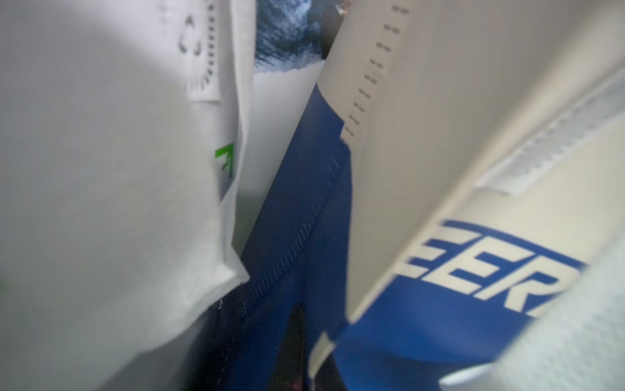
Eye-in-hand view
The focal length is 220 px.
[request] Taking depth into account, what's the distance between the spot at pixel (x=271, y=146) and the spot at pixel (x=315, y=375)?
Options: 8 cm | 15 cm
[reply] 15 cm
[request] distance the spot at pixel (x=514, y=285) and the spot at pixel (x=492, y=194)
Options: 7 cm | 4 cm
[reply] 4 cm
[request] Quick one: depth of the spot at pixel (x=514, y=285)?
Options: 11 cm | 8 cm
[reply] 8 cm
